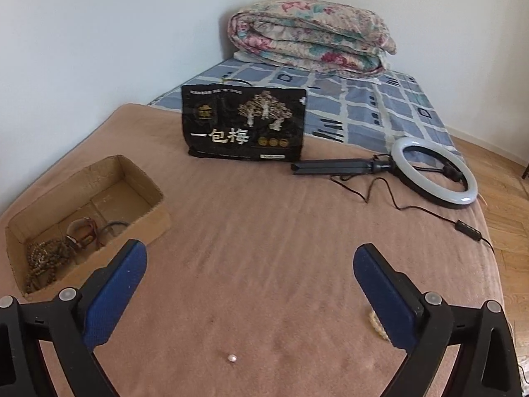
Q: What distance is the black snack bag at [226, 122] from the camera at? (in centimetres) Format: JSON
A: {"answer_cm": 48.3}
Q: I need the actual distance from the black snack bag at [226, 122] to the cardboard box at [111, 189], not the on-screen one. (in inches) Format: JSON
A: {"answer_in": 10.0}
